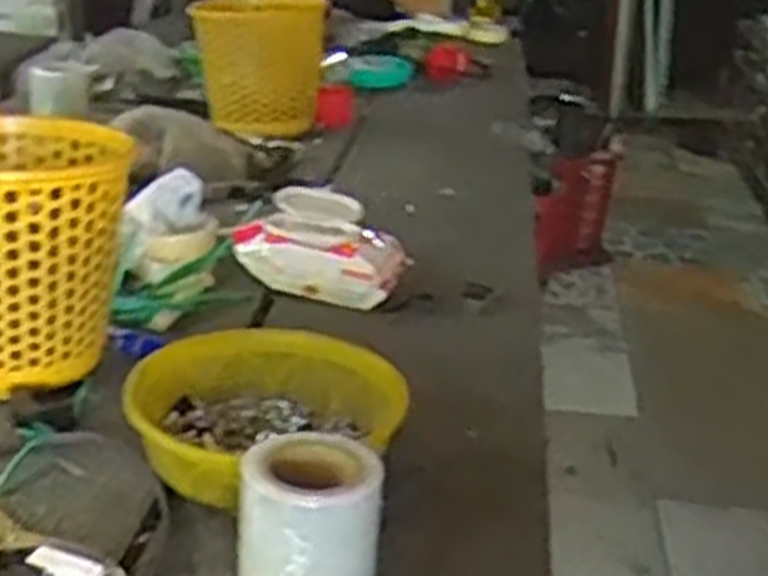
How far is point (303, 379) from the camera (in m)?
0.779
